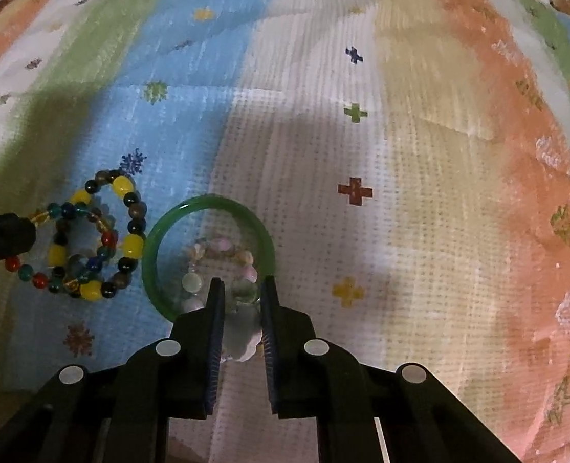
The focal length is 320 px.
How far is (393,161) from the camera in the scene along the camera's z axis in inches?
7.33

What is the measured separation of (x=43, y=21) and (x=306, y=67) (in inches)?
14.17

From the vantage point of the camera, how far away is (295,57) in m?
0.21

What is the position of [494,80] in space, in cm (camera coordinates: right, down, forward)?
(20.2, -13.4, 22.2)

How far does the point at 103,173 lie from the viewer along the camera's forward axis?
180mm

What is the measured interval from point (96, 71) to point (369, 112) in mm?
229

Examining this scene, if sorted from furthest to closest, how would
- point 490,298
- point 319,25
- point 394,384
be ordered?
point 319,25
point 490,298
point 394,384

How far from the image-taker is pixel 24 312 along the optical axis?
14.7 centimetres

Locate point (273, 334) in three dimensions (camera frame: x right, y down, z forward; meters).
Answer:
(-0.003, 0.031, 0.090)

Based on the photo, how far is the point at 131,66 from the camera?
0.21 meters

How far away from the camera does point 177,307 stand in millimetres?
157

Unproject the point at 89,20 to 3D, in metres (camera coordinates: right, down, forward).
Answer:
(-0.210, -0.235, 0.241)

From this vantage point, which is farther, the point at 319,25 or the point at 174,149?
the point at 319,25

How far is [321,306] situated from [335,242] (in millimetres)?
35

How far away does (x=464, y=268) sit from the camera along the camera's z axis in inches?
6.55

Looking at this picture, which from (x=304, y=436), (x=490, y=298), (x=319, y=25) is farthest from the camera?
(x=319, y=25)

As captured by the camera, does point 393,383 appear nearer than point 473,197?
Yes

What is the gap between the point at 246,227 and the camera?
171mm

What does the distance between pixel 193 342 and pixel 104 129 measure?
0.603 feet

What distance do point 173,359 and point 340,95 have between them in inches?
7.51

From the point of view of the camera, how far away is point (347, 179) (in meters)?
0.18

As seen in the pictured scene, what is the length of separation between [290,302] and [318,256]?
1.10 inches
